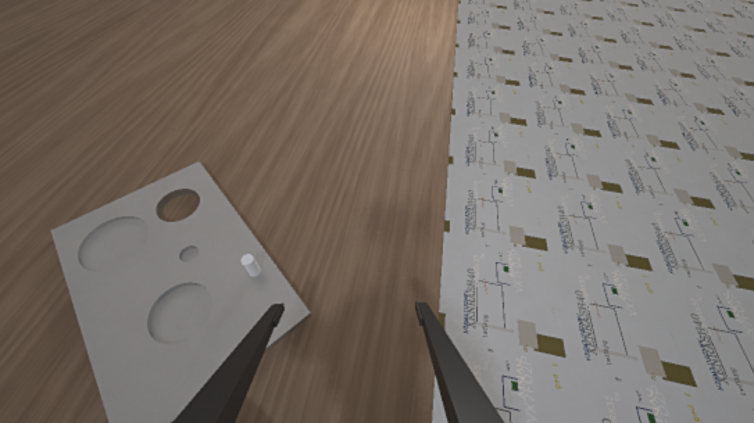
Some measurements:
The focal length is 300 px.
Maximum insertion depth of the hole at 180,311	0.5 cm
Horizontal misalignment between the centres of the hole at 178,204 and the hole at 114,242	5.4 cm
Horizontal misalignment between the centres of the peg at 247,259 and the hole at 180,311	5.6 cm
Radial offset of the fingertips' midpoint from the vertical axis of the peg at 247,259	8.8 cm
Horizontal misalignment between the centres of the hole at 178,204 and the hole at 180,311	10.1 cm
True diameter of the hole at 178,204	3.7 cm
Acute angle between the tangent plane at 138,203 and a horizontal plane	0 degrees
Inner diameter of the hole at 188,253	1.5 cm
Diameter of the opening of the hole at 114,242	5.2 cm
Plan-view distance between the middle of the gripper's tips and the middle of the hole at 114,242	20.8 cm
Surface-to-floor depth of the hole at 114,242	0.3 cm
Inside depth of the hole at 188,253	0.4 cm
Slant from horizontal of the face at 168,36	0 degrees
